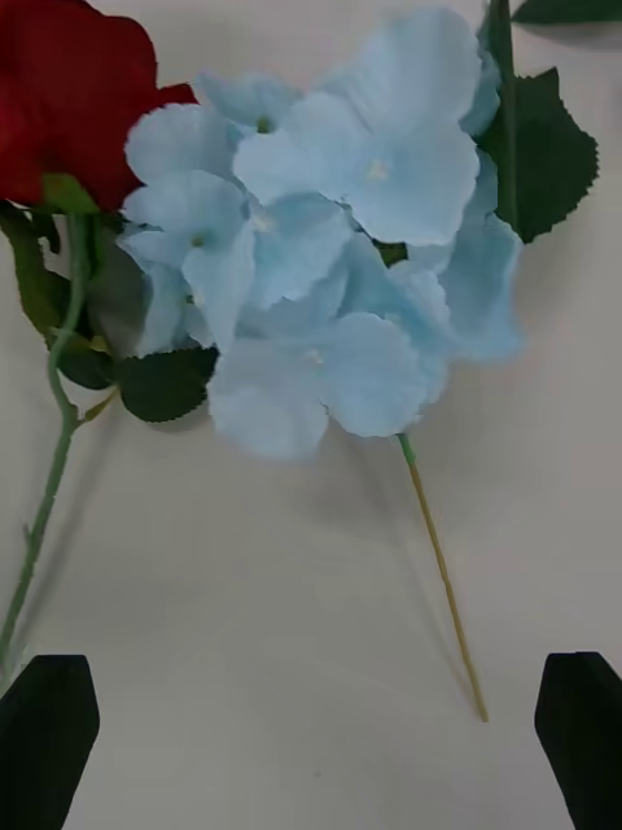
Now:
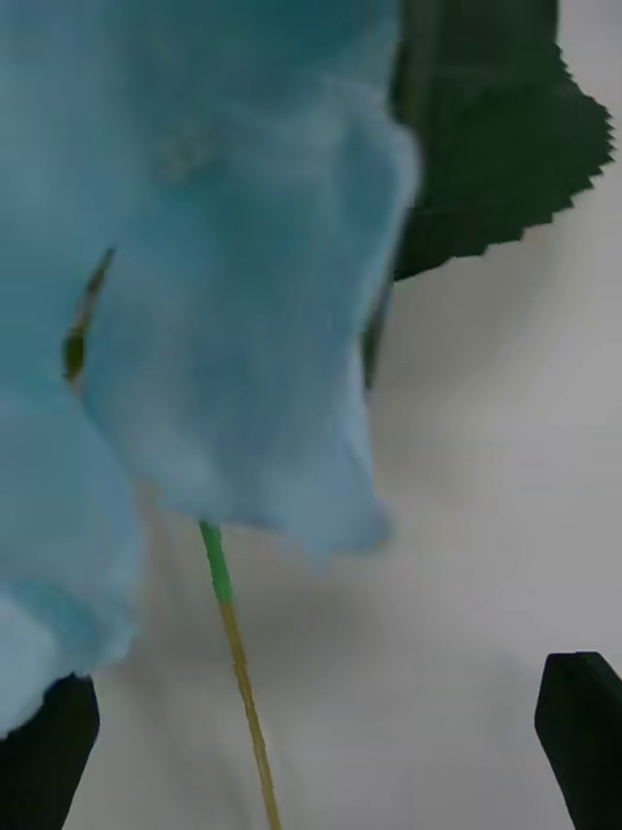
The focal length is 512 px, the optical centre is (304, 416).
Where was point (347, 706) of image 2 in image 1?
[481, 529]
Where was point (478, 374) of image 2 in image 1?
[540, 312]
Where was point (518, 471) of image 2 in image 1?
[573, 369]
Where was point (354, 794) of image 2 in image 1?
[491, 585]
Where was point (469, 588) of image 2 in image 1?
[550, 447]
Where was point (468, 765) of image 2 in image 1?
[563, 562]
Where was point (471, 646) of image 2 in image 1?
[555, 484]
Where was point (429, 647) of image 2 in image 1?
[529, 487]
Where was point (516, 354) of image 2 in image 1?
[563, 297]
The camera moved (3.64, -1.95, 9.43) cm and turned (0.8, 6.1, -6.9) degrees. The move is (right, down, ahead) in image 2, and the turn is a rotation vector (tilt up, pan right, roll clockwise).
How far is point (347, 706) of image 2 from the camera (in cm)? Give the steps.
Match in image 1: (481, 529)
Lens distortion: small
Without the rotation = (481, 529) rotated by (-0.8, -6.1, 6.9) degrees = (408, 550)
Parallax in y = 550 - 706 = -156 px
Pixels from centre = 550 - 416 = 134 px
Depth = (focal length * move down - pixels from centre * move ahead) / parallax = (512 * (-1.95) - 134 * 9.43) / (-156) = (-998.4 - 1263.62) / (-156) = -2262.02 / (-156) = 14.5 cm
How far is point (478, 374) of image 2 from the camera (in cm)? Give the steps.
Match in image 1: (540, 312)
Lens distortion: small
Without the rotation = (540, 312) rotated by (-0.8, -6.1, 6.9) degrees = (486, 348)
Parallax in y = 348 - 374 = -26 px
Pixels from centre = 348 - 416 = -68 px
Depth = (focal length * move down - pixels from centre * move ahead) / parallax = (512 * (-1.95) - (-68) * 9.43) / (-26) = (-998.4 - (-641.24)) / (-26) = -357.16 / (-26) = 13.7 cm
